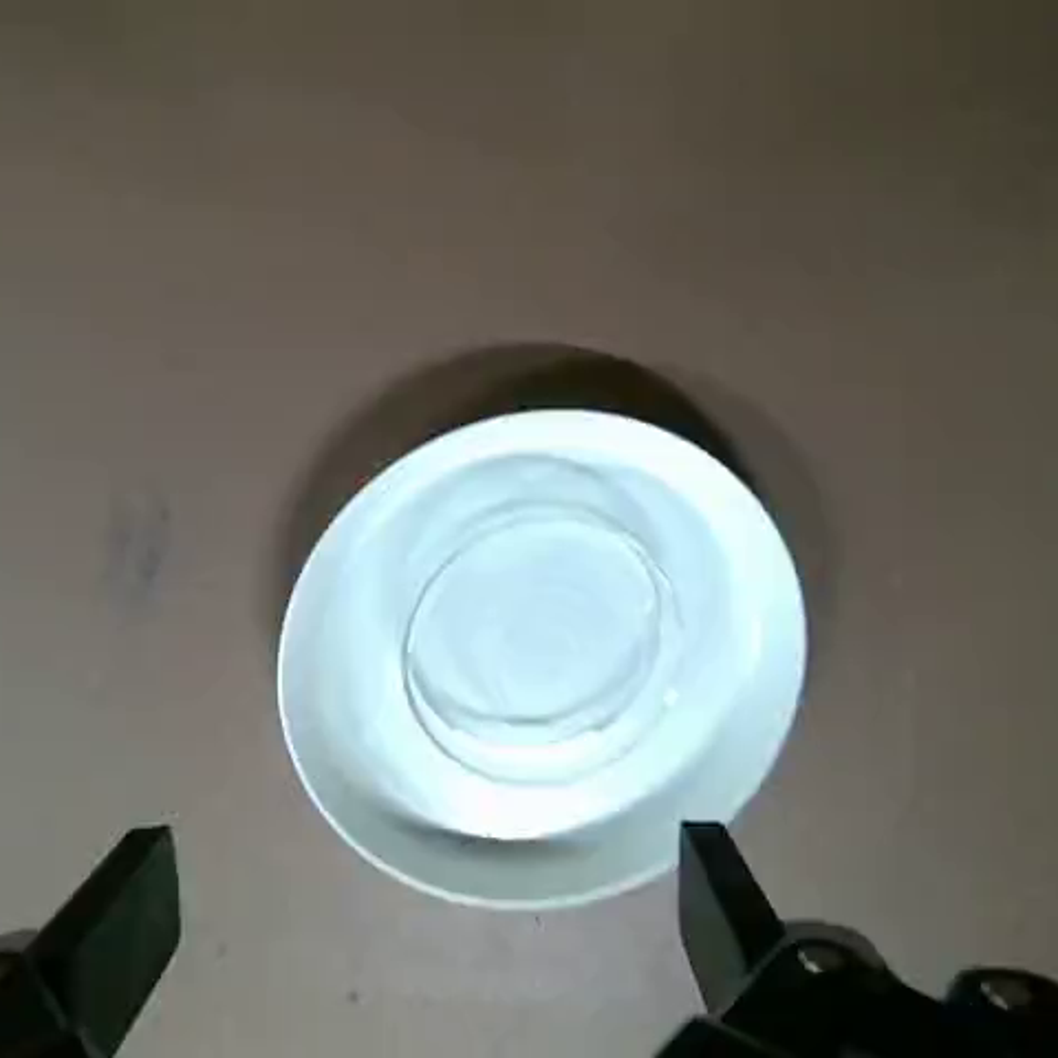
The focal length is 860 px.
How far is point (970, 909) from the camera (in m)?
0.373
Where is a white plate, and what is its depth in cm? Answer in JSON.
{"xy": [545, 649], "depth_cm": 31.1}
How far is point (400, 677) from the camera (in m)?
0.306
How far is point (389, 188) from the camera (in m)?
0.265
